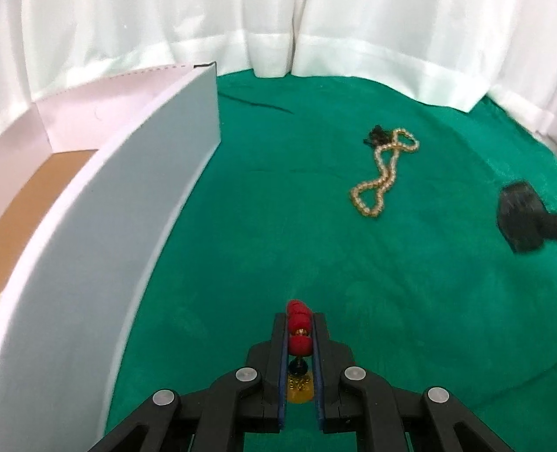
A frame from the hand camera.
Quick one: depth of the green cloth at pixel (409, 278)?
19.0 centimeters
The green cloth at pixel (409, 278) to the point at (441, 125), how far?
28.3 centimeters
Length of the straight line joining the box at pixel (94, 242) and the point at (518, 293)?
33.5 centimeters
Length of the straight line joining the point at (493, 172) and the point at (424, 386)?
31.0 centimeters
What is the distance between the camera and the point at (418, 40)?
37.0 centimeters
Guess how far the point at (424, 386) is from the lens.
13.4 centimeters
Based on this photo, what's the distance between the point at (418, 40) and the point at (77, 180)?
55.1 centimeters
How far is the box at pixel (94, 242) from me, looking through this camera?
12.1 centimeters
